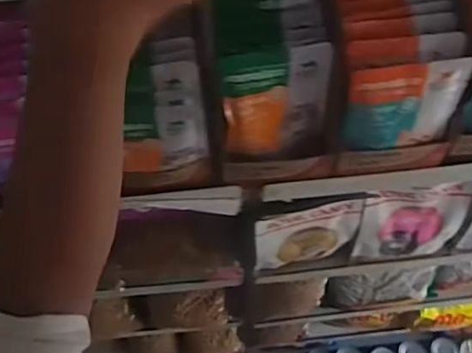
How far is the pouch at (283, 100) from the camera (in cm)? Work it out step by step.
Opposite edges: (275, 49), (275, 158)
Actual size: about 9.3 cm
Size in the image = 158 - 49 = 109 px
Focal length: about 550 px
Depth = focal length * actual size / size in the image = 550 * 9.3 / 109 = 46.9 cm
